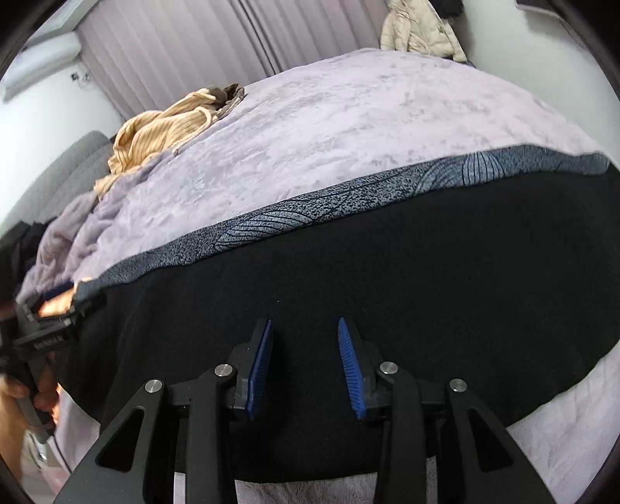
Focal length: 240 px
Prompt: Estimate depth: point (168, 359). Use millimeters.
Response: 137mm

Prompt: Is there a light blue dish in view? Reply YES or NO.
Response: NO

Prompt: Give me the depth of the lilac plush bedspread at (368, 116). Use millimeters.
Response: 260mm

